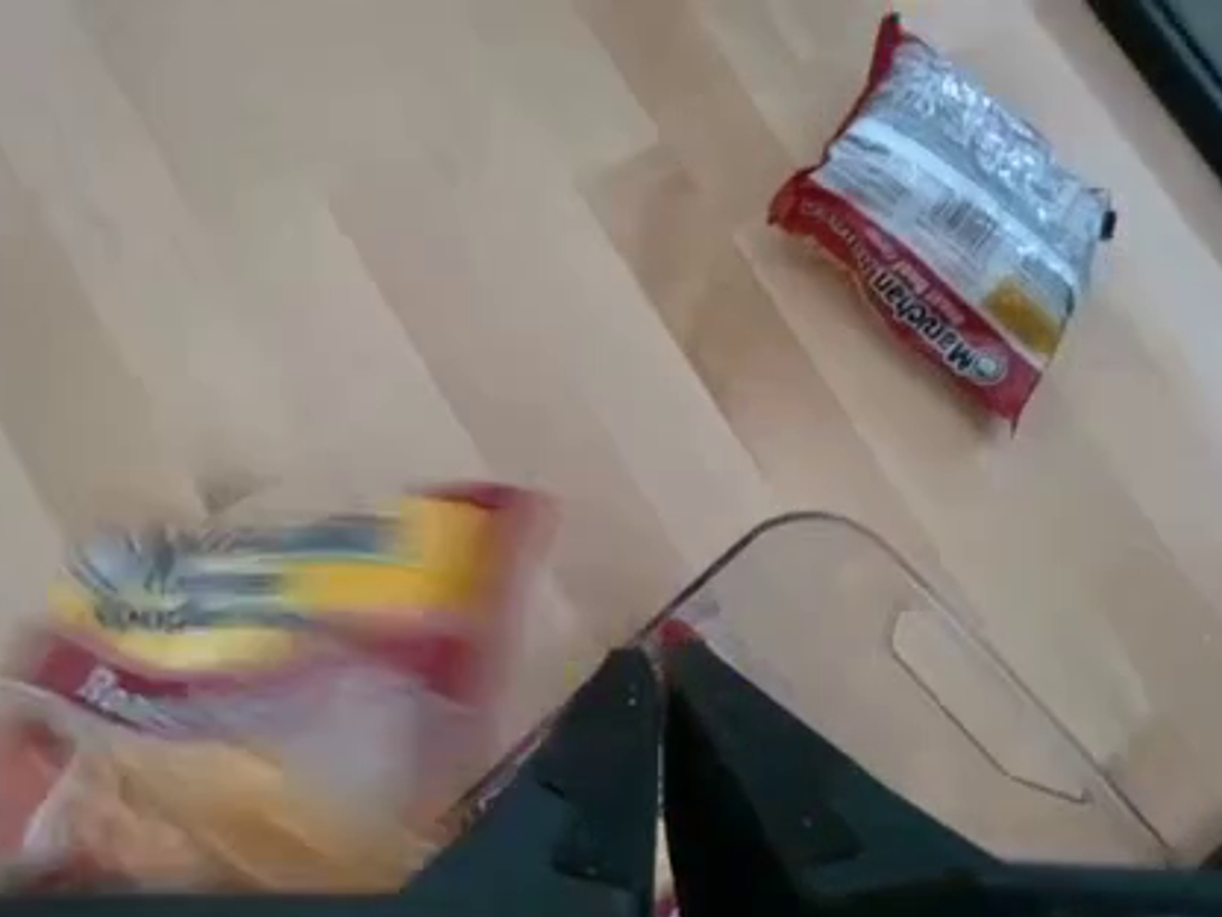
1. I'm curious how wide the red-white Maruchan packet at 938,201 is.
~0.117m
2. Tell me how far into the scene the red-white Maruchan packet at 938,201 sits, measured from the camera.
~0.363m
